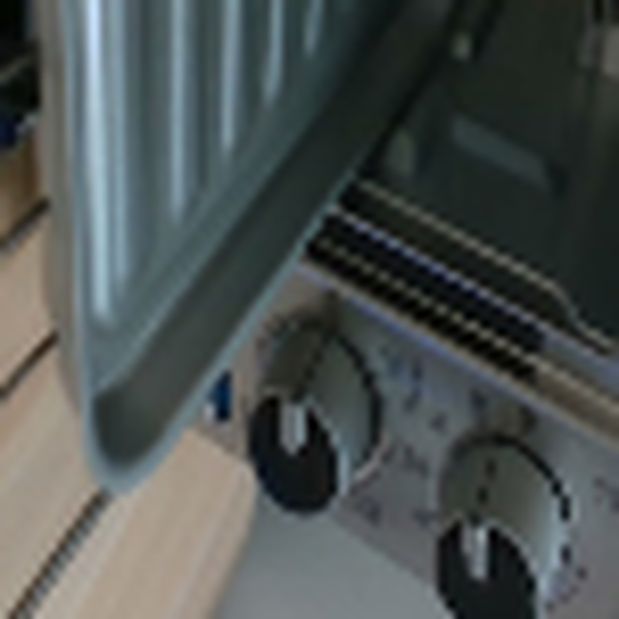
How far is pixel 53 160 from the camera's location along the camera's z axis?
17.5 centimetres

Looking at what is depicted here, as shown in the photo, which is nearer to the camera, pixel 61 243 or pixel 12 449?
pixel 61 243

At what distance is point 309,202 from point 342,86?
41 mm

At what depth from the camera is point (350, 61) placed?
30.5 centimetres

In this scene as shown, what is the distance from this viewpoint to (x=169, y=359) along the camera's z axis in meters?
0.233

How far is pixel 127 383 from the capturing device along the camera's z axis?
0.226 meters

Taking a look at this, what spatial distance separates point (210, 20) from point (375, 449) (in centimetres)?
12.9

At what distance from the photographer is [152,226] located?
0.719 ft

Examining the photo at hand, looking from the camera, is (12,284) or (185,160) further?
(12,284)

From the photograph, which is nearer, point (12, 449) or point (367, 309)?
point (367, 309)

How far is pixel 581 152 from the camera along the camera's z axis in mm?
318

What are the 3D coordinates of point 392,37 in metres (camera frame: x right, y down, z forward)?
(0.027, -0.066, 0.326)

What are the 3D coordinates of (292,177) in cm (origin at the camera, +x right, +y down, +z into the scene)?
(-0.5, -2.7, 27.7)

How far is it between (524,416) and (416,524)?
50 mm

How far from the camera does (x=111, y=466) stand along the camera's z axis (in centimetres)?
20.7

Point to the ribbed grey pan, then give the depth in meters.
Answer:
(243, 53), 0.236 meters

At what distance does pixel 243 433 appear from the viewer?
337 millimetres
